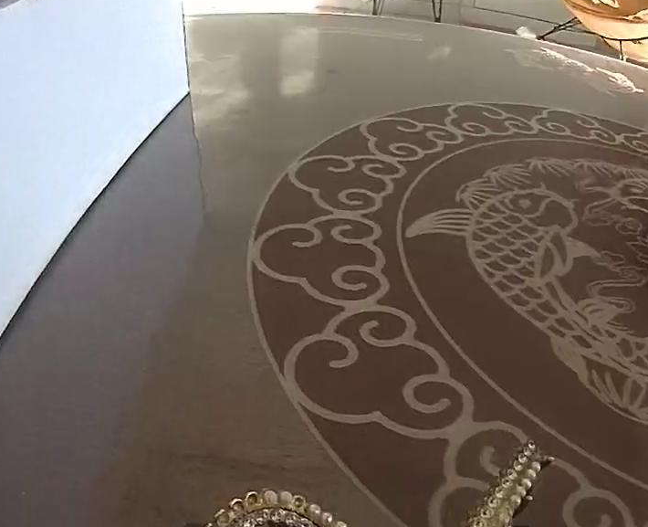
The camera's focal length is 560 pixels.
How far does the glossy brown table located at 203,327 sit from the pale fish-and-cloud medallion located at 595,306? Tell me briefly.
131 millimetres or so.
If I'm looking through this camera, how far away is the pale fish-and-cloud medallion located at 595,306? Tell me briefly.
Approximately 178 millimetres.
How far away from the viewer does the glossy brown table located at 203,327 sit? Tell me briefly.
It's 167 millimetres away.
Looking at this photo, what's the depth of the surface at 390,228? Tell me briefly.
It's 208 millimetres away.
